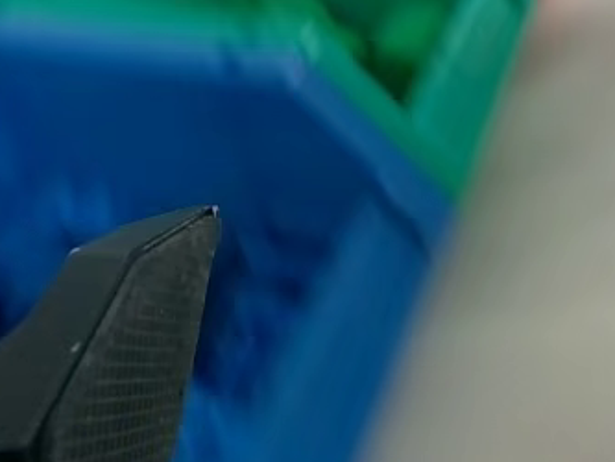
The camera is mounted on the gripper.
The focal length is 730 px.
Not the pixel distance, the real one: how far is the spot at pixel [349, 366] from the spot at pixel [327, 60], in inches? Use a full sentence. A straight line from the spot at pixel [349, 366] to the spot at pixel [327, 60] would be 3.1 inches long.
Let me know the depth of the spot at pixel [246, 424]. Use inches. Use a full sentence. Looking through the camera, the spot at pixel [246, 424] is about 6.3 inches away.
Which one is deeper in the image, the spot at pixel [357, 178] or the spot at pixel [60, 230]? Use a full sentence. In this photo, of the spot at pixel [60, 230] and the spot at pixel [357, 178], the more distant one is the spot at pixel [60, 230].
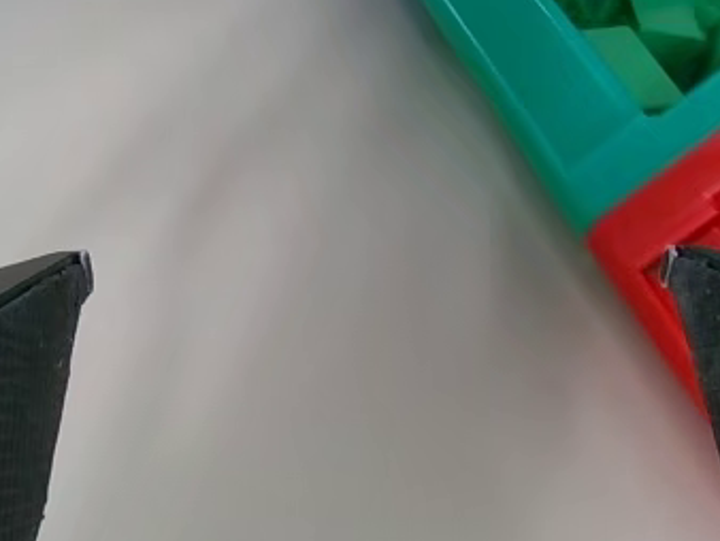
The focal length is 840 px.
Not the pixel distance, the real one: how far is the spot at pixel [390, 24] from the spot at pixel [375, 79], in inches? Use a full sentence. A straight line from the spot at pixel [390, 24] to the spot at pixel [375, 79] would be 1.1 inches long.
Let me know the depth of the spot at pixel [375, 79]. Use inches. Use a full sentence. Looking through the camera, the spot at pixel [375, 79] is about 10.1 inches away.
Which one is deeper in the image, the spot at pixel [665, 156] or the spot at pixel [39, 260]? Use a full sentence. In this photo, of the spot at pixel [39, 260] and the spot at pixel [665, 156], the more distant one is the spot at pixel [665, 156].
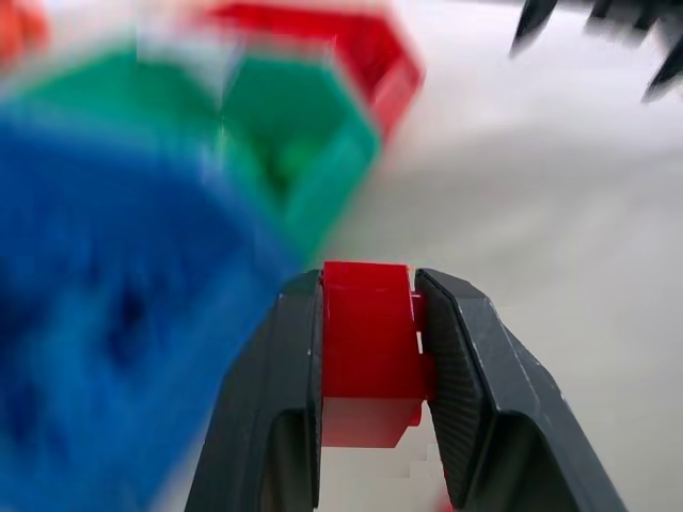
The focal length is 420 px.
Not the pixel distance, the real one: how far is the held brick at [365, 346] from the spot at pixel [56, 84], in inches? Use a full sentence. A straight line from the held brick at [365, 346] to the spot at pixel [56, 84] would be 10.0 inches long.
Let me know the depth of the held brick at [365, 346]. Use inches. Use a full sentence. Looking through the camera, the held brick at [365, 346] is about 3.3 inches away.
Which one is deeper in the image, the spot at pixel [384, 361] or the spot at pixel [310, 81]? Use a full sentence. In this photo, of the spot at pixel [310, 81] and the spot at pixel [384, 361], the more distant one is the spot at pixel [310, 81].
